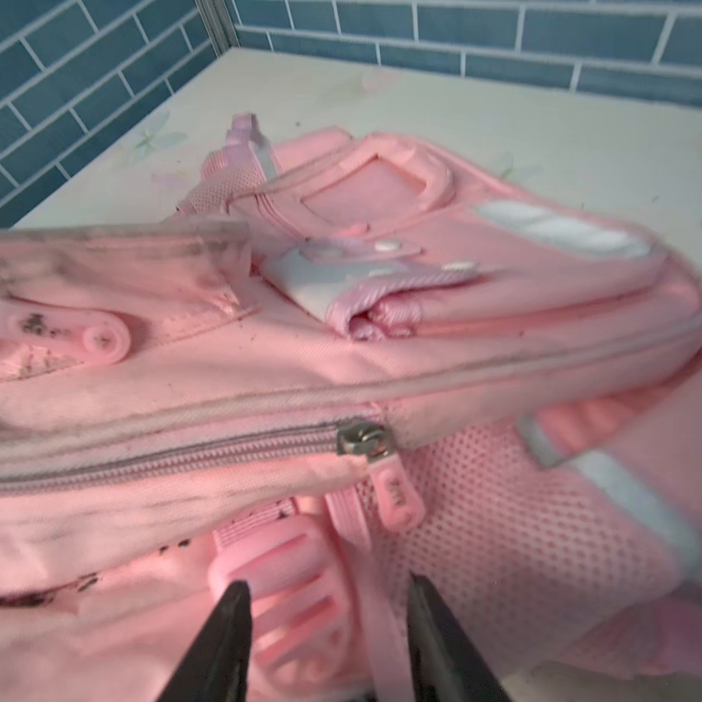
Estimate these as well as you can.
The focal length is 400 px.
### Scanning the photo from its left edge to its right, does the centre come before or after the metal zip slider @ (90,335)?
After

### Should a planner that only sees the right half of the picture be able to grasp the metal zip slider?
No

